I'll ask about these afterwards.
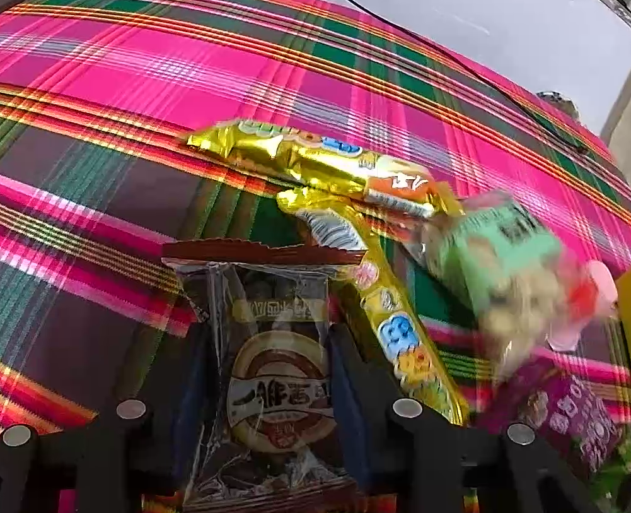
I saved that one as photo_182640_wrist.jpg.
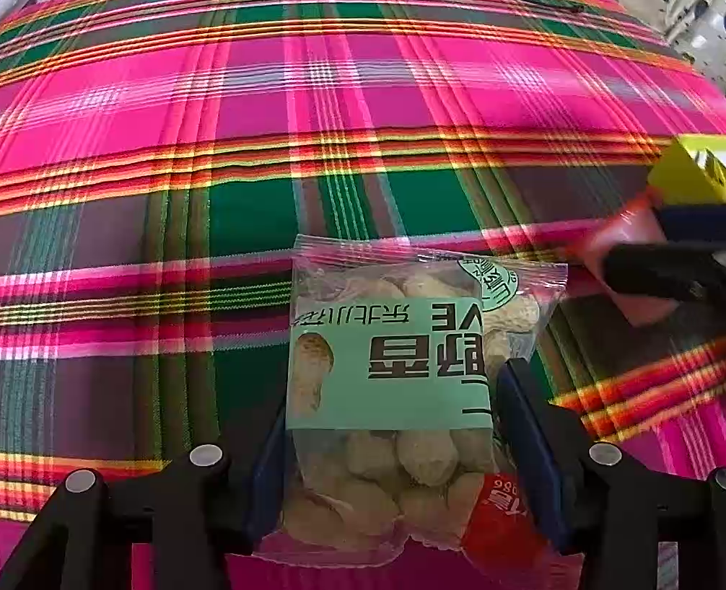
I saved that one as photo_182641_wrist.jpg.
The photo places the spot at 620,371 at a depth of 14.6 cm.
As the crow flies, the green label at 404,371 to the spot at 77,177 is 18.3 cm.
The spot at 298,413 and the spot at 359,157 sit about 13.6 cm from each other.
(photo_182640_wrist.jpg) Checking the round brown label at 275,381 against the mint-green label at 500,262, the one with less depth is the round brown label.
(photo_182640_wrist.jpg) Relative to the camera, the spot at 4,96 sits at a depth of 16.1 cm.
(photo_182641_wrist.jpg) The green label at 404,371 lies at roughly 9.4 cm from the camera.
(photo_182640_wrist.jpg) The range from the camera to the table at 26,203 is 13.2 cm.
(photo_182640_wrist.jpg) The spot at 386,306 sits 13.3 cm from the camera.
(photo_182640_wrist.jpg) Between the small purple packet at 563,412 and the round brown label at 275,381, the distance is 11.2 cm.
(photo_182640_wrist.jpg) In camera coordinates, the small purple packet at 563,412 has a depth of 11.9 cm.
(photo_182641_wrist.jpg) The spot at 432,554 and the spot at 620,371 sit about 9.6 cm from each other.
